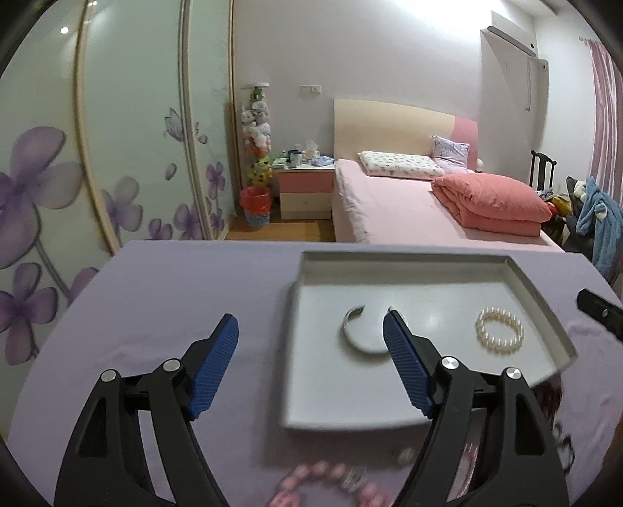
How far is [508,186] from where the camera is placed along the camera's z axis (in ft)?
3.184

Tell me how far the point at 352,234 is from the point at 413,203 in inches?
18.32

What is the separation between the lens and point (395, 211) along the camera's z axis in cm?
117.2

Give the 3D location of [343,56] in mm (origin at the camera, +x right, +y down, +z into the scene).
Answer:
(279, -1667, 1516)

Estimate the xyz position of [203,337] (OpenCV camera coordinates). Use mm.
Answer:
(-111, 87, 222)

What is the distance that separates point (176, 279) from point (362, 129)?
6.518 feet

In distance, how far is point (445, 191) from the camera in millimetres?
1272

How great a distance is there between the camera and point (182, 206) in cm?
120.2

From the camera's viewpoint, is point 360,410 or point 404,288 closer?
point 360,410

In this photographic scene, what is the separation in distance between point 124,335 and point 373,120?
2.139 metres

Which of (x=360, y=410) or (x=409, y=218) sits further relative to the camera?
(x=409, y=218)

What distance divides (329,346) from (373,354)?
0.138ft

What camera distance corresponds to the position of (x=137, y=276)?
0.298 metres

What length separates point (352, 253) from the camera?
0.294m

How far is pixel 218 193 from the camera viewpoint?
1.660m

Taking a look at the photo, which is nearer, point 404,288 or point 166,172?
point 404,288

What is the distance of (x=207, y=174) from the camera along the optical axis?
146.1cm

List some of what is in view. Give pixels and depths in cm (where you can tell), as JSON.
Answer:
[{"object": "pearl bracelet", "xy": [499, 332]}, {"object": "grey tray", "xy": [409, 259], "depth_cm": 29.2}, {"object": "blurred pink bead bracelet", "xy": [322, 481]}, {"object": "lavender-covered counter", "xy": [175, 280], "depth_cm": 29.4}, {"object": "silver open bangle", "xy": [360, 332]}]
